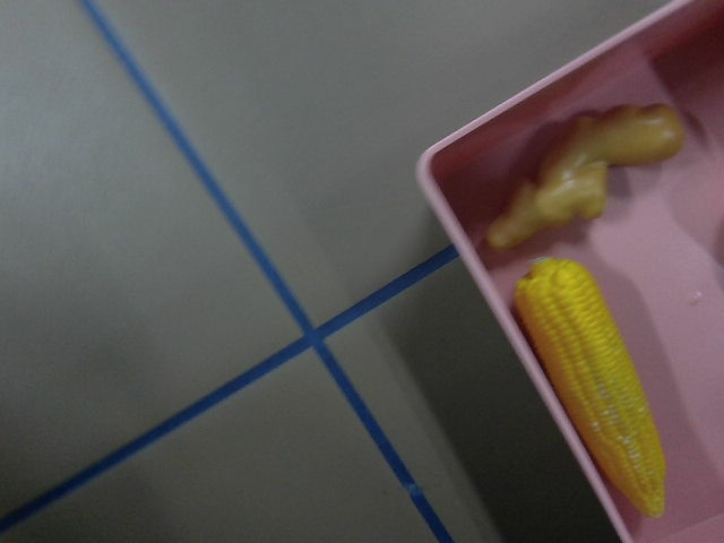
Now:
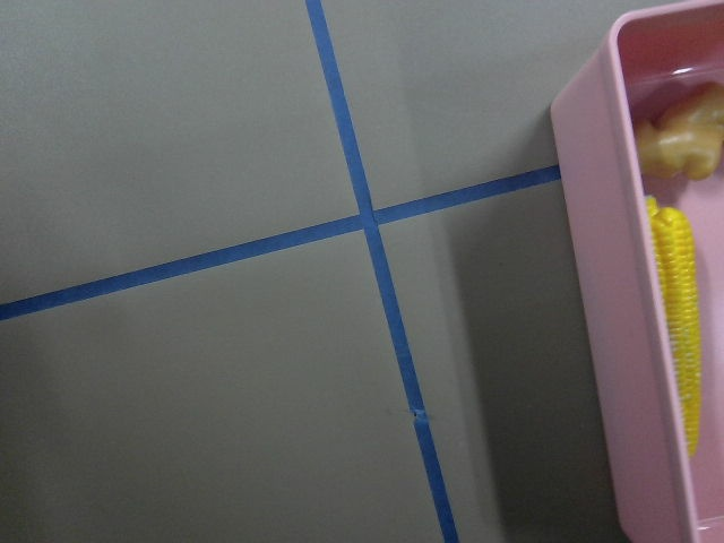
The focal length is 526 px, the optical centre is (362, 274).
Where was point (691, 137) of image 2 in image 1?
[572, 183]
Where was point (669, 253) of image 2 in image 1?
[572, 314]
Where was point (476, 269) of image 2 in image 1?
[421, 352]
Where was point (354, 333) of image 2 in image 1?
[334, 435]
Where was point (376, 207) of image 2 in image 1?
[316, 325]
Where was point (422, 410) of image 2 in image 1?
[413, 483]
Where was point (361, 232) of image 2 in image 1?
[311, 349]
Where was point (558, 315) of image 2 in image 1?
[508, 370]
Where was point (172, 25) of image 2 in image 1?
[104, 230]
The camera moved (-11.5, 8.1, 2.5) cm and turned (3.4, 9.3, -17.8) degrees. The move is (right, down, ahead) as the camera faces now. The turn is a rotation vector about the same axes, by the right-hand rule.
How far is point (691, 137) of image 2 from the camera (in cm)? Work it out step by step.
In image 1: (572, 183)
Lens distortion: small
With the camera's turn undone = (572, 183) rotated by (-3.4, -9.3, 17.8) degrees = (490, 270)
Parallax in x = 490 - 691 = -201 px
Pixels from centre = 490 - 362 = 128 px
Depth = (focal length * move right - pixels from centre * move ahead) / parallax = (526 * (-11.5) - 128 * 2.5) / (-201) = (-6049 - 320) / (-201) = -6369 / (-201) = 31.7 cm
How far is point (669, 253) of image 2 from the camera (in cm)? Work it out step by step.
In image 1: (572, 314)
Lens distortion: small
With the camera's turn undone = (572, 314) rotated by (-3.4, -9.3, 17.8) degrees = (455, 390)
Parallax in x = 455 - 669 = -214 px
Pixels from centre = 455 - 362 = 93 px
Depth = (focal length * move right - pixels from centre * move ahead) / parallax = (526 * (-11.5) - 93 * 2.5) / (-214) = (-6049 - 232.5) / (-214) = -6281.5 / (-214) = 29.4 cm
